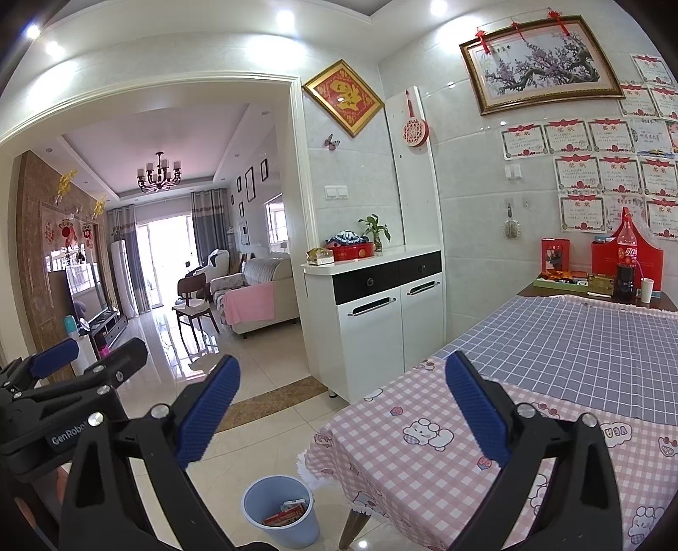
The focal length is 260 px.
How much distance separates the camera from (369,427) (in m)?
0.387

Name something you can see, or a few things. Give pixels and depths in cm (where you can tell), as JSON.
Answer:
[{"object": "bin", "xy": [280, 511]}, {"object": "pink-checked cloth-covered table", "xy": [424, 458], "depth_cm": 29.7}]

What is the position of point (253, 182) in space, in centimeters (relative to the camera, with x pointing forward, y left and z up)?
(379.7, 140.7, 161.3)

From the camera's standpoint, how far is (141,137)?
2.217 m

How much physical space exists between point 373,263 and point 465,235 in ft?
2.257

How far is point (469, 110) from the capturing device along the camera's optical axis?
1.220m

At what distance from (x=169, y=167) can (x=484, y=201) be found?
12.842 ft

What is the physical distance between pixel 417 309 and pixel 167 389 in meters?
2.097

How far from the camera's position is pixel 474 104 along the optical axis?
1176 mm

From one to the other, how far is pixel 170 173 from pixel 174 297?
302.1 centimetres

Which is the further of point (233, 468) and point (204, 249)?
point (204, 249)

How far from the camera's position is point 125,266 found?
4.090m

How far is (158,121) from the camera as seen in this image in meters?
2.050

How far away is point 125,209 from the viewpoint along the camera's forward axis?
4.131 m

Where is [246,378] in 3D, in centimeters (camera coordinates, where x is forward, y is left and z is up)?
(192.2, 77.1, -76.7)

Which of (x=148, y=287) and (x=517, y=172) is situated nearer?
(x=517, y=172)

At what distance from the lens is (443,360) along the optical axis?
562 millimetres

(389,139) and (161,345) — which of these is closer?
(389,139)
